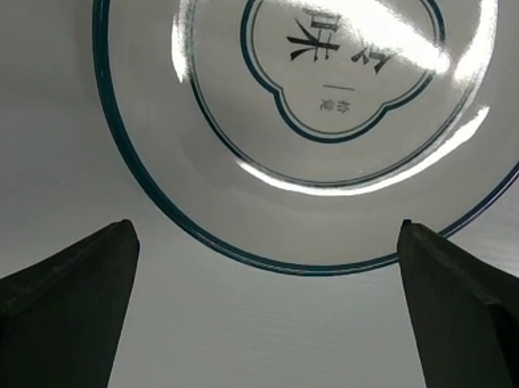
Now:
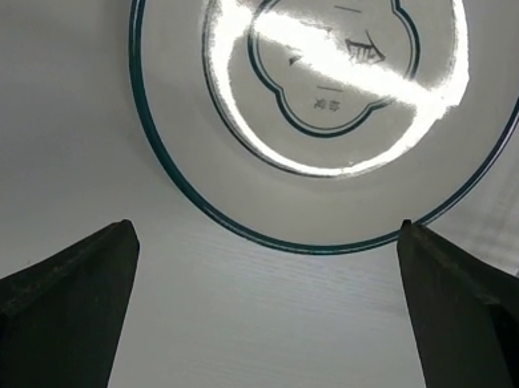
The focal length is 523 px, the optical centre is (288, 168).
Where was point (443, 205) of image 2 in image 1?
[468, 215]
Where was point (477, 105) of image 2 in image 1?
[507, 102]
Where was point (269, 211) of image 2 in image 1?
[268, 228]
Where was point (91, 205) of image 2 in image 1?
[59, 227]
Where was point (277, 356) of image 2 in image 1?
[278, 380]
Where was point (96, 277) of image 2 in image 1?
on the gripper
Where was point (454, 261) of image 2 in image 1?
on the gripper
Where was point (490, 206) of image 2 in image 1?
[517, 213]
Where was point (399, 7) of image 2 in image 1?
out of view
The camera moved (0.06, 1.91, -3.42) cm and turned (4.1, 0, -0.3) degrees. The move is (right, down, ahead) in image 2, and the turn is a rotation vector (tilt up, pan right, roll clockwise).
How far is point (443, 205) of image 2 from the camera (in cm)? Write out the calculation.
In image 1: (468, 215)
Lens distortion: small
With the camera's turn undone = (468, 215) rotated by (-4.1, 0, 0.3) degrees = (469, 254)
Shift in y = 254 - 205 = 49 px
Pixels from centre = 254 - 168 = 86 px
Depth = (focal length * move down - pixels from centre * move ahead) / shift = (523 * 1.91 - 86 * (-3.42)) / 49 = (998.93 - (-294.12)) / 49 = 1293.05 / 49 = 26.4 cm
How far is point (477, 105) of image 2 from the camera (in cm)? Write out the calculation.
In image 1: (507, 102)
Lens distortion: small
With the camera's turn undone = (507, 102) rotated by (-4.1, 0, 0.3) degrees = (506, 141)
Shift in y = 141 - 105 = 36 px
Pixels from centre = 141 - 168 = -27 px
Depth = (focal length * move down - pixels from centre * move ahead) / shift = (523 * 1.91 - (-27) * (-3.42)) / 36 = (998.93 - 92.34) / 36 = 906.59 / 36 = 25.2 cm
